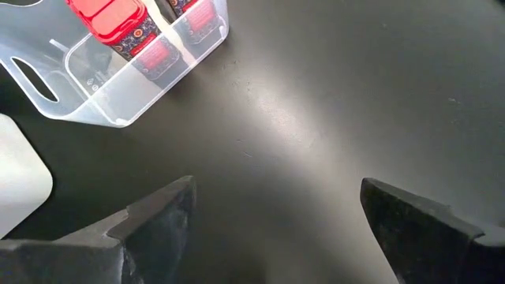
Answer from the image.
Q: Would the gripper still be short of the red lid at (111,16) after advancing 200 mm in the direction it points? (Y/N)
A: N
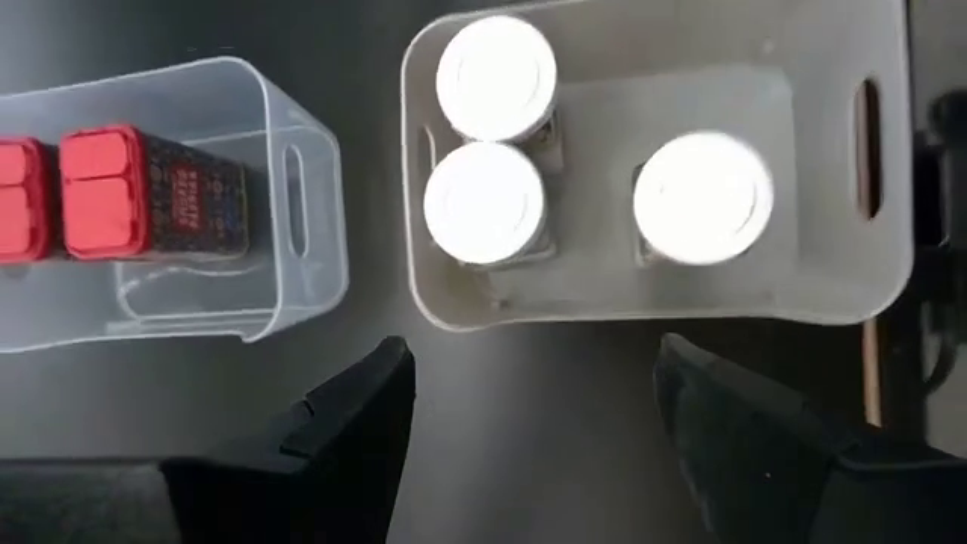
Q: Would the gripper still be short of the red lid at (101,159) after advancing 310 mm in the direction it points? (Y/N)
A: N
